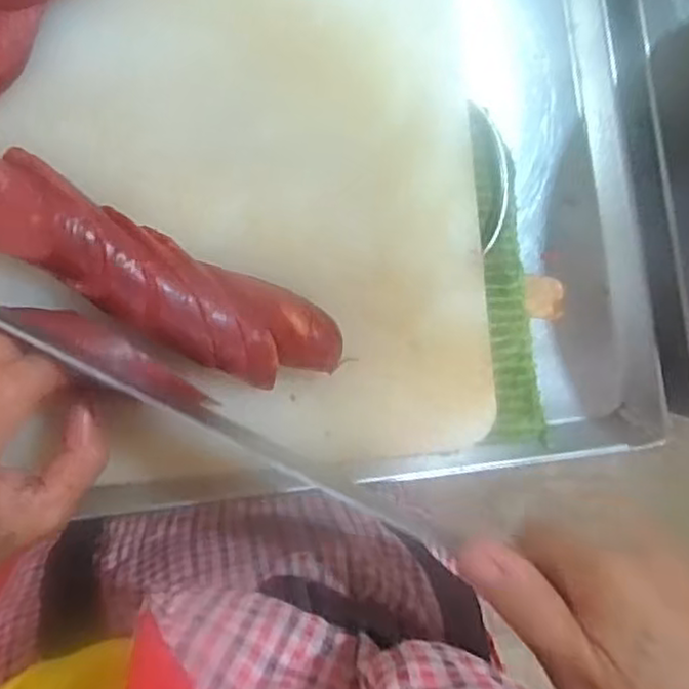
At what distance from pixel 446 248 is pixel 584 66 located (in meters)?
0.143

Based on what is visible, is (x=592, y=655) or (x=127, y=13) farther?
(x=127, y=13)

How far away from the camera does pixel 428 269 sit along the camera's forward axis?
37.3 centimetres

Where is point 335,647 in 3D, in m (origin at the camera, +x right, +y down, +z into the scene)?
(-0.006, 0.113, 0.295)

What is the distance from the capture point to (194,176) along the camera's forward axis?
0.338 m

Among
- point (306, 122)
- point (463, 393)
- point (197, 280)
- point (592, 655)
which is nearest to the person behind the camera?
point (592, 655)

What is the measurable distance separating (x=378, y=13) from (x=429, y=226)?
0.385 feet

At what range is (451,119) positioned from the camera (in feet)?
1.199

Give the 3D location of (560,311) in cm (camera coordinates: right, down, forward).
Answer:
(12.0, -2.3, 41.6)

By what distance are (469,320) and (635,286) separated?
0.108 metres

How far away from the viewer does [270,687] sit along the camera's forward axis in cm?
26.6

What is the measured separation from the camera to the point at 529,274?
42.1cm

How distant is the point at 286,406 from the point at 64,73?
0.668ft

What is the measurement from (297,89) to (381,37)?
0.178 feet

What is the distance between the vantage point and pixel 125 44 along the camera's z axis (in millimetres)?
320

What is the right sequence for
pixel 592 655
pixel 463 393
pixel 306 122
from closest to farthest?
pixel 592 655
pixel 306 122
pixel 463 393

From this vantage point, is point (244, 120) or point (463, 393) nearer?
point (244, 120)

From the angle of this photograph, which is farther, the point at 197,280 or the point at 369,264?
the point at 369,264

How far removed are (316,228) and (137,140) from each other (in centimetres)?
10.3

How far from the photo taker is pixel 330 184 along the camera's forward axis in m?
0.351

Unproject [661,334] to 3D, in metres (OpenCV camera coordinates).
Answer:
(0.175, -0.011, 0.425)

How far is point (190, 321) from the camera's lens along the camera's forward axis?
1.023 ft

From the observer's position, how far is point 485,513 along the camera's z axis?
53.54 inches
